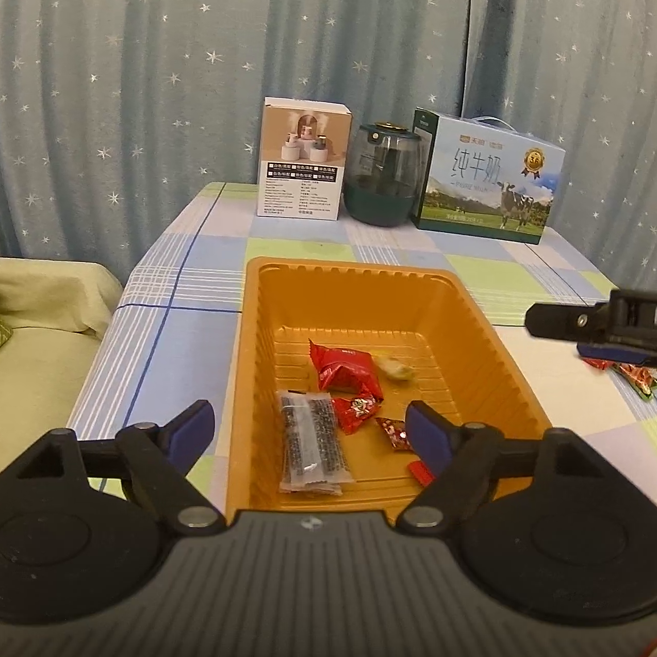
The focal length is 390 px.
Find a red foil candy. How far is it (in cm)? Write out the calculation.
Position in the image: (345, 369)
Edges: (342, 390), (350, 349)
Size in the image = sqrt((350 - 342)**2 + (390 - 349)**2) = 42 px
Real size ~ 3.4 cm
Distance = focal length * real size / size in the image = 390 * 3.4 / 42 = 31.6 cm
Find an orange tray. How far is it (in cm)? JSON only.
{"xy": [416, 315], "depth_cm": 39.8}
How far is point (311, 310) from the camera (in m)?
0.385
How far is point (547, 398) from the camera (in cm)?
33.9
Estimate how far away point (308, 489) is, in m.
0.234
